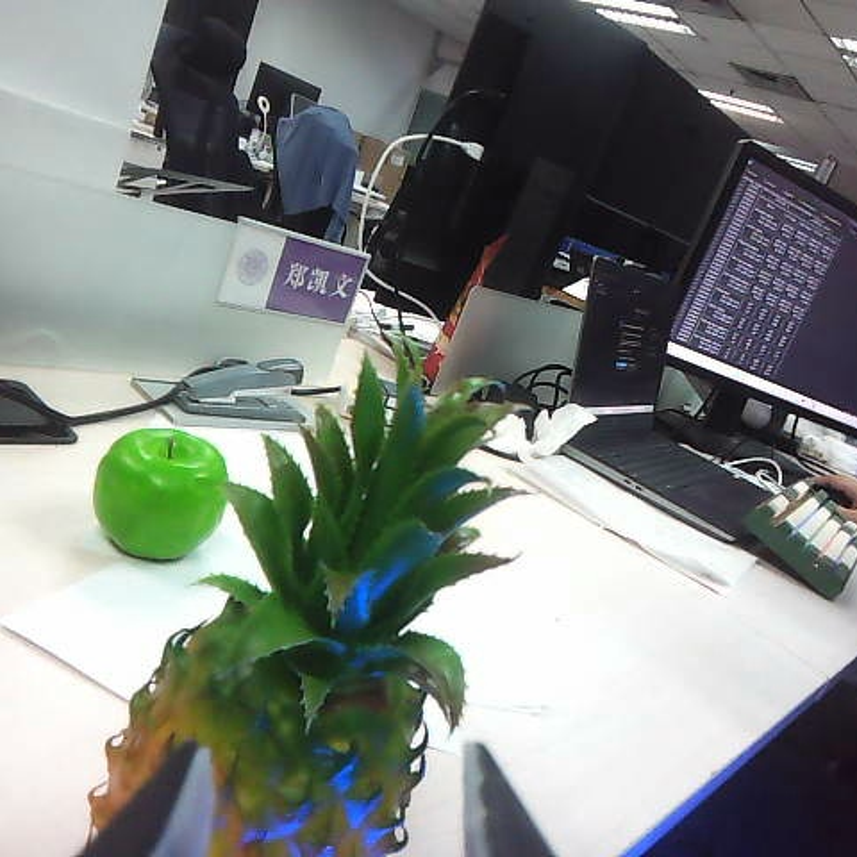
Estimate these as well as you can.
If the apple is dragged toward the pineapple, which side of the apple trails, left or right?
left
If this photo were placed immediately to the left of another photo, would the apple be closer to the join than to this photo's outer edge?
no
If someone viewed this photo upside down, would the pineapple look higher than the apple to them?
yes
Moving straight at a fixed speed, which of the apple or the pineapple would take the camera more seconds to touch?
the apple
